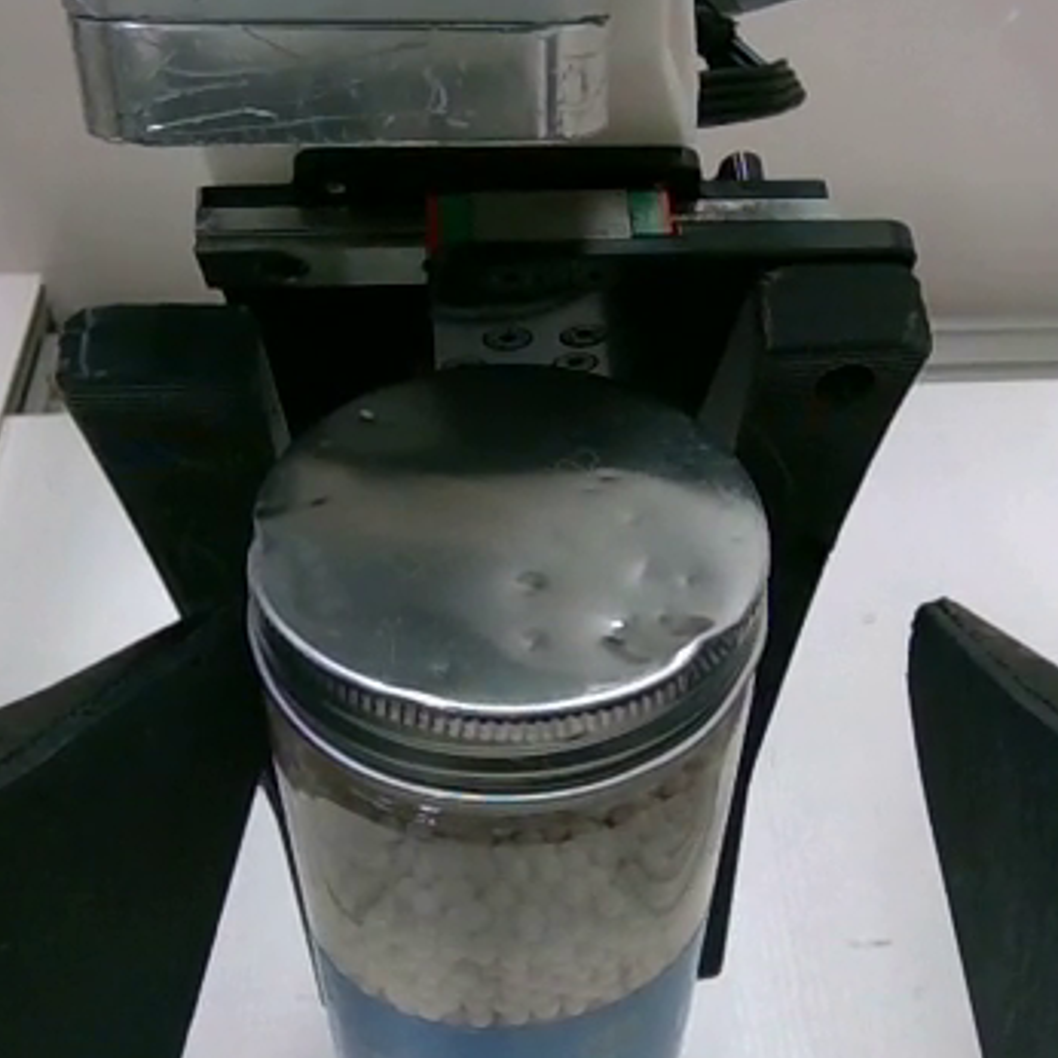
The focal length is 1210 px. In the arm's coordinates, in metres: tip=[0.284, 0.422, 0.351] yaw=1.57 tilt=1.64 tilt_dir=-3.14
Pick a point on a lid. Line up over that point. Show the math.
Lid: at (509, 564)
Going straight down, the gripper lands at: (588, 625)
Offset right in the picture ≈ -0.009 m
Offset up in the picture ≈ -0.009 m, ignoring height (the point only appears above the landing spot because of the viewpoint)
Picture right, in the arm's axes = (cos(yaw), sin(yaw)) = (cos(1.57), sin(1.57)) = (0.001, 1.000)
Picture up, in the arm's axes = (-sin(yaw), cos(yaw)) = (-1.000, 0.001)
Move = offset right * picture right + offset up * picture up = -0.009 * (0.001, 1.000) + (-0.009) * (-1.000, 0.001) = (0.009, -0.009) m
Goal = tip + move = (0.284, 0.422) + (0.009, -0.009) = (0.293, 0.413) m
Distance to move = sqrt(0.009^2 + (-0.009)^2) = 0.013 m
Lined up to begin with (within 0.02 m)? 0.013 < 0.02, so yes
